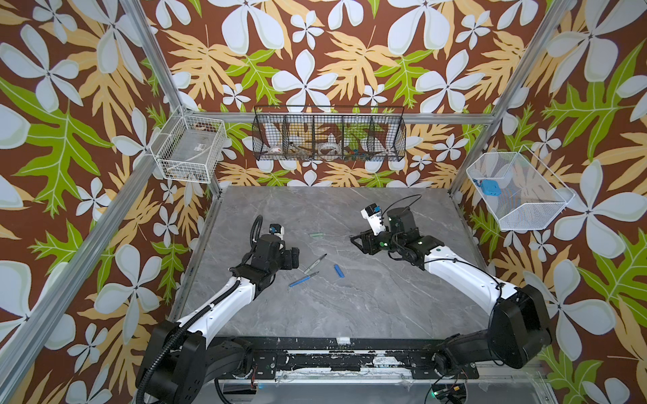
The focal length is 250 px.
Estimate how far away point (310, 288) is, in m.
0.917
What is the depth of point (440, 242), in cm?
60.9
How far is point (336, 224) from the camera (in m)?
1.102
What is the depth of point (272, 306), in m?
0.878
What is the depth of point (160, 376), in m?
0.415
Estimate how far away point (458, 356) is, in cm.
61.6
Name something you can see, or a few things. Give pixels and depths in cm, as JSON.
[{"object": "black base rail", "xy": [275, 358], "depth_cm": 76.5}, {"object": "white mesh basket", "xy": [517, 187], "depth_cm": 84.9}, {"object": "blue object in basket", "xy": [489, 187], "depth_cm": 87.0}]
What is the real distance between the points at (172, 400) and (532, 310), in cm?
64.9
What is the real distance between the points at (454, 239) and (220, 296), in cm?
94.2
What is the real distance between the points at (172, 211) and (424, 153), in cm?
106.4
